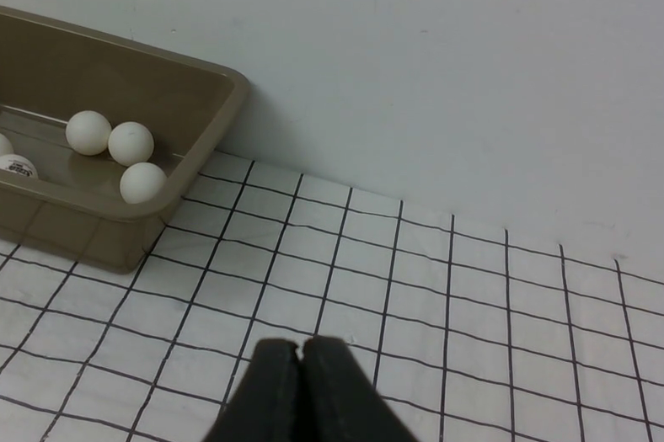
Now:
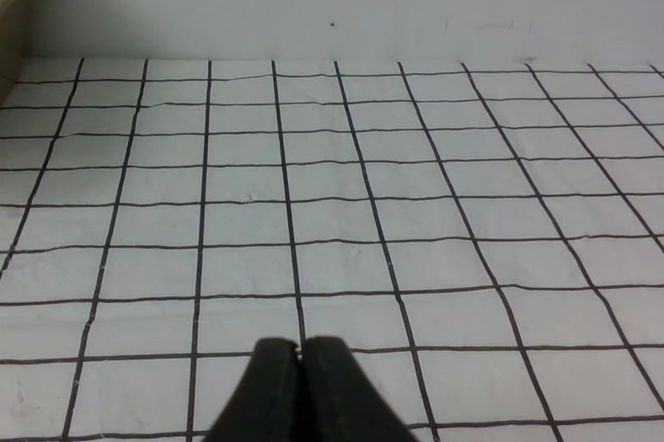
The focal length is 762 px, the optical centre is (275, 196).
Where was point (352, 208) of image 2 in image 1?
[427, 373]
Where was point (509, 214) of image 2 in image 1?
[549, 416]
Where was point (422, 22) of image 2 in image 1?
[535, 206]
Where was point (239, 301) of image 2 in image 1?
hidden
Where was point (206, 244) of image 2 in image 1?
hidden
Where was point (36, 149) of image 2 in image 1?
[204, 247]
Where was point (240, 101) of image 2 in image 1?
[366, 238]
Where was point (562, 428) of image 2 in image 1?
out of view
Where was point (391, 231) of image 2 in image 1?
[451, 405]
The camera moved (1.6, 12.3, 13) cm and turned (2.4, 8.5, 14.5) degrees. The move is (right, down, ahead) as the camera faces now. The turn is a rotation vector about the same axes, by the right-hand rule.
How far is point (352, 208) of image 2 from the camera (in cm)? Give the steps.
Match in image 1: (427, 373)
Lens distortion: small
With the camera's turn undone = (427, 373) rotated by (-2.4, -8.5, -14.5) degrees = (357, 373)
Disparity in y = 373 - 208 = 165 px
Pixels from centre = 373 - 196 = 177 px
Depth = (focal length * move down - pixels from centre * move ahead) / disparity = (762 * 12.3 - 177 * 13) / 165 = (9372.6 - 2301) / 165 = 7071.6 / 165 = 42.9 cm
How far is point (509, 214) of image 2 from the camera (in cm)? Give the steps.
Match in image 1: (549, 416)
Lens distortion: small
With the camera's turn undone = (549, 416) rotated by (-2.4, -8.5, -14.5) degrees = (478, 380)
Disparity in y = 380 - 214 = 166 px
Pixels from centre = 380 - 196 = 184 px
Depth = (focal length * move down - pixels from centre * move ahead) / disparity = (762 * 12.3 - 184 * 13) / 166 = (9372.6 - 2392) / 166 = 6980.6 / 166 = 42.1 cm
